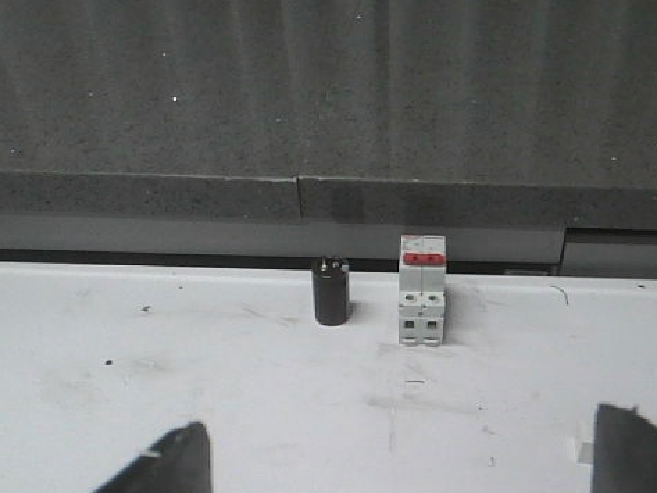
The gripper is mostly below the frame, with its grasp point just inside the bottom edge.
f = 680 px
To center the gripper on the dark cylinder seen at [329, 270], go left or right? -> left
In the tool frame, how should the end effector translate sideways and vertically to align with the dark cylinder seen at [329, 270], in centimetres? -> 5.6 centimetres left, 10.5 centimetres down
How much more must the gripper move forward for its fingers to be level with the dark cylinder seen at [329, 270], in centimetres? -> ~40.6 centimetres
